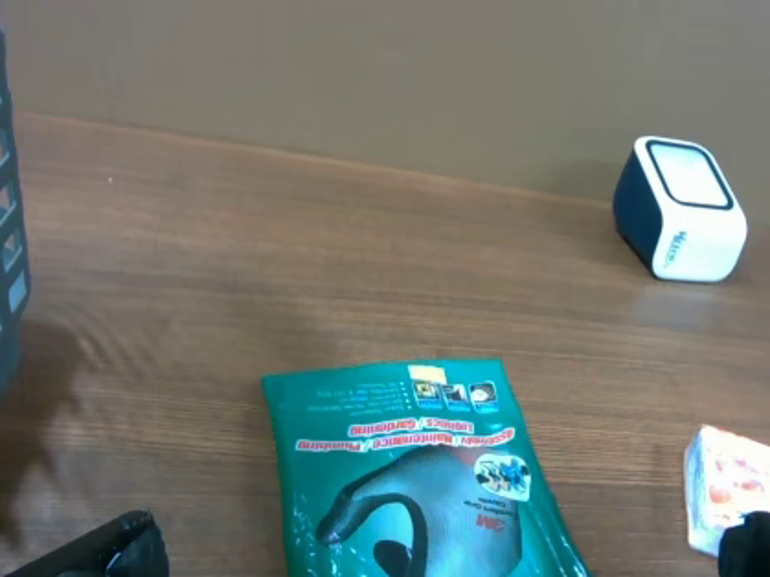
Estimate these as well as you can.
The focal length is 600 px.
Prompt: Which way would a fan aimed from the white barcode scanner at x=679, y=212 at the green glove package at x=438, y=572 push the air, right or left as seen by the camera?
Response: Left

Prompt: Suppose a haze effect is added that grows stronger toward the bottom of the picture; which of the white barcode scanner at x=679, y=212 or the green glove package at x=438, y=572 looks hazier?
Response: The green glove package

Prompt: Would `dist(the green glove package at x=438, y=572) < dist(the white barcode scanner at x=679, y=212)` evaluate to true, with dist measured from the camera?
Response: Yes

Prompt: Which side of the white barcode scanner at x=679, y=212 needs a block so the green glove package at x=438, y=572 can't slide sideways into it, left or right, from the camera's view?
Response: Left

